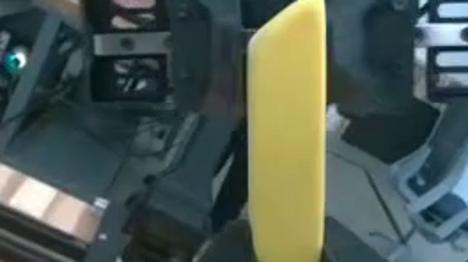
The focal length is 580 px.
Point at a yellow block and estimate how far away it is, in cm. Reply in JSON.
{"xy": [288, 43], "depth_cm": 8.9}
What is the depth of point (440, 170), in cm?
300.8
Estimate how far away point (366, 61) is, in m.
0.221
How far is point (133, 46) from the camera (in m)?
0.259
